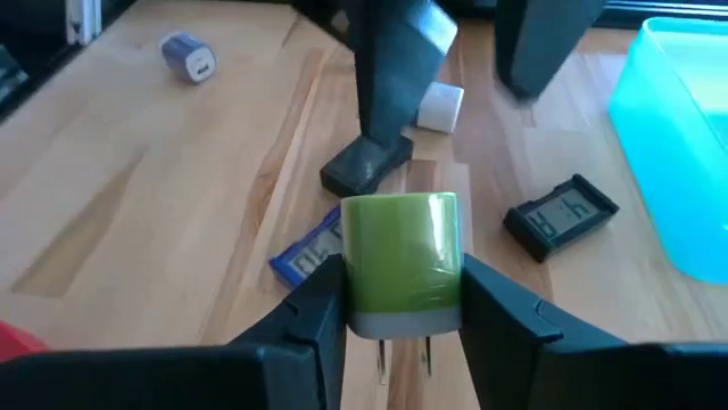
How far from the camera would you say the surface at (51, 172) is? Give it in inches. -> roughly 10.1 in
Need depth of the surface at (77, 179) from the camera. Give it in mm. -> roughly 252 mm
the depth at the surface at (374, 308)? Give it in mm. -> roughly 87 mm
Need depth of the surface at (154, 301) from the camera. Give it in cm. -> roughly 20.1 cm
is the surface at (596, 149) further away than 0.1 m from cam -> yep
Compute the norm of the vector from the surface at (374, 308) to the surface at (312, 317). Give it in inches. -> roughly 0.9 in
